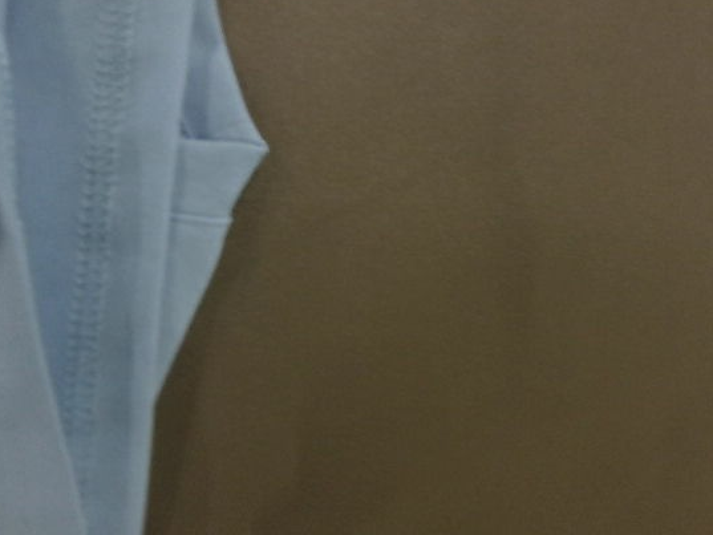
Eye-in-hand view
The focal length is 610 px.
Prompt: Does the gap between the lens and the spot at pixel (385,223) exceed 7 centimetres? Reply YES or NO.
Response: YES

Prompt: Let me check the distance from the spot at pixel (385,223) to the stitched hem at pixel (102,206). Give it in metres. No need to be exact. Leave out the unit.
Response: 0.07

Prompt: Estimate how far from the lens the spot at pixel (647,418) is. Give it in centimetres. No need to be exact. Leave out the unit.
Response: 18

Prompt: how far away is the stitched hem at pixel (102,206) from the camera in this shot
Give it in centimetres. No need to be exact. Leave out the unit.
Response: 14

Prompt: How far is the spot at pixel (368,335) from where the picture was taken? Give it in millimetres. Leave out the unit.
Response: 158

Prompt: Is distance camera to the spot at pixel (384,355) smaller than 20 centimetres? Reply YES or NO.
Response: YES

